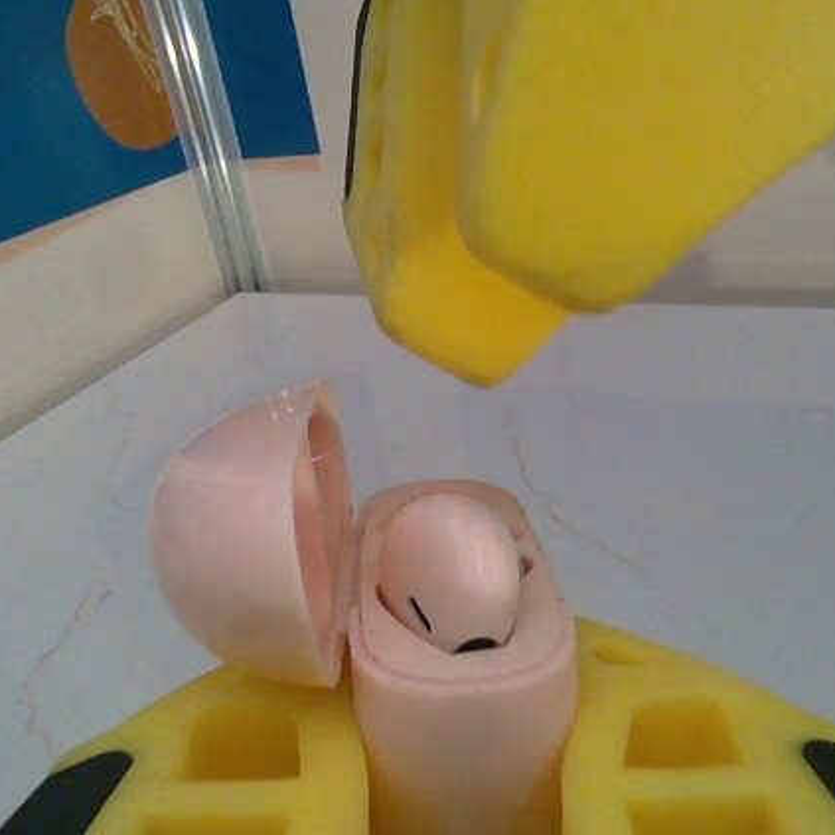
Input: If I tell someone standing where the camera is to look left of the lid to find the pale pink earbud @ [447, 553], is that correct advice?
A) yes
B) no
Output: B
Input: Does the part of the pale pink charging case @ [267, 569] lie within pixel columns width / 2 to width?
A) no
B) yes
Output: A
Input: Turn the picture a quarter turn clockwise: would the pale pink earbud @ [447, 553] be below or above the lid?
A) below
B) above
Output: A
